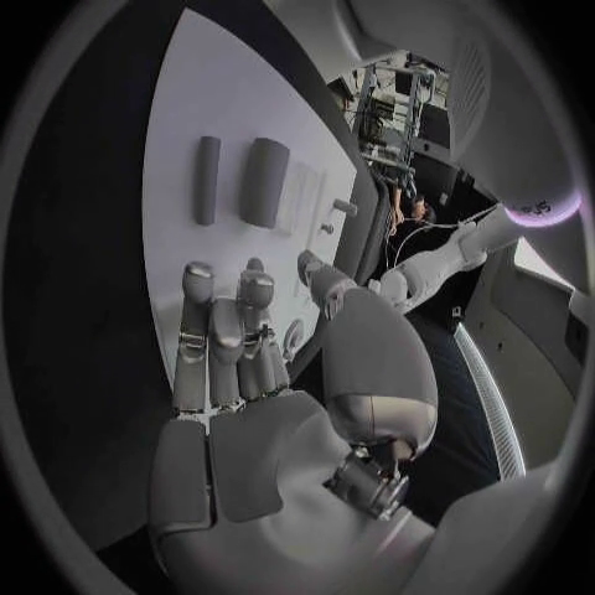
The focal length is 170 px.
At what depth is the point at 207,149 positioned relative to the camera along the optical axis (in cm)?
8.7

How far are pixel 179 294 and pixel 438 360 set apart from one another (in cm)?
238.1

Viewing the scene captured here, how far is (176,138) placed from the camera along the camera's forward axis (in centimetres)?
7.4

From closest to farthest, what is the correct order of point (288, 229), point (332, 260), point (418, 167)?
point (288, 229) → point (332, 260) → point (418, 167)

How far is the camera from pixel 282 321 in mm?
285

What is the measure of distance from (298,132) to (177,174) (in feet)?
0.442

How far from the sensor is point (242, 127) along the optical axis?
10.6 cm

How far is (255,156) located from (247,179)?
2.1cm

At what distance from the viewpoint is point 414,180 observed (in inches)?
36.02

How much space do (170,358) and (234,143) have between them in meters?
0.165

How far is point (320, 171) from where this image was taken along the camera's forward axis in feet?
0.700

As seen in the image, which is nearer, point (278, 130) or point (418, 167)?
point (278, 130)

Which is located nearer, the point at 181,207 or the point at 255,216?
the point at 181,207

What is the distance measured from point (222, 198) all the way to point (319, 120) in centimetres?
16.0

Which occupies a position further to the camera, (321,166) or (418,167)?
(418,167)

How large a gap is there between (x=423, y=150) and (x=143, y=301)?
140.2 cm

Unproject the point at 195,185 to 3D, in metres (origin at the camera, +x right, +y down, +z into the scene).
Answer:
(-0.072, -0.065, 0.099)

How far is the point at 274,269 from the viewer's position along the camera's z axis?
0.214 metres

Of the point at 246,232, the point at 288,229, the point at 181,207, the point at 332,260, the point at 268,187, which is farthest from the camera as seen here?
the point at 332,260

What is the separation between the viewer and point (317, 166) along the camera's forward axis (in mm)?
204

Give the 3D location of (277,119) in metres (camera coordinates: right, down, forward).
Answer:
(-0.016, -0.137, 0.126)

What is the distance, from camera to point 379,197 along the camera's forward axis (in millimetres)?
894

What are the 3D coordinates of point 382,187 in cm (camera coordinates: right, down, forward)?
(54.9, -53.6, 85.9)
